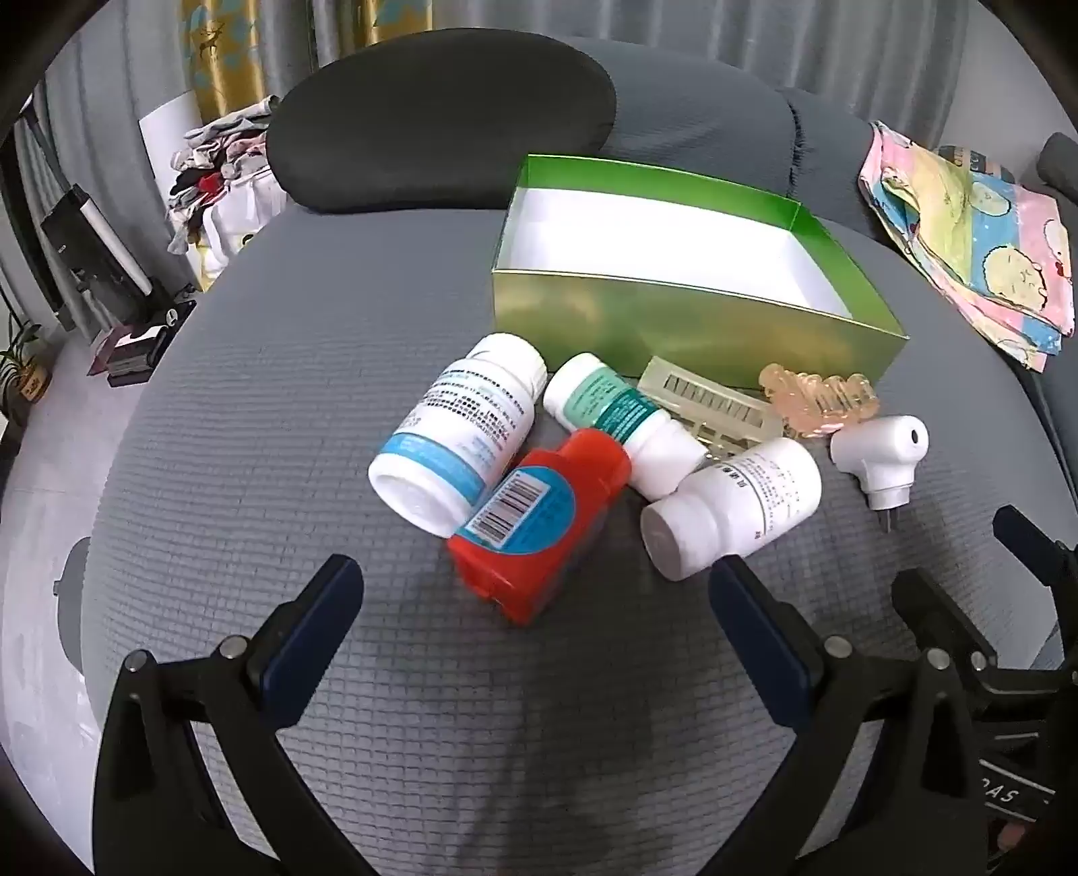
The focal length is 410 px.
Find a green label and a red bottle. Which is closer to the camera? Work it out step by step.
Green label: pixel (604, 403), depth ≈ 19.1 cm
Red bottle: pixel (518, 540), depth ≈ 13.7 cm
Comparison: 13.7 < 19.1
Closer: red bottle
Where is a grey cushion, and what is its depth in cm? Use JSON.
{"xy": [608, 737], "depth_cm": 13.3}
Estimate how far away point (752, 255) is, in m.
0.342
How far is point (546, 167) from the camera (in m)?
0.301
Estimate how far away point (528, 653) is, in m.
0.154
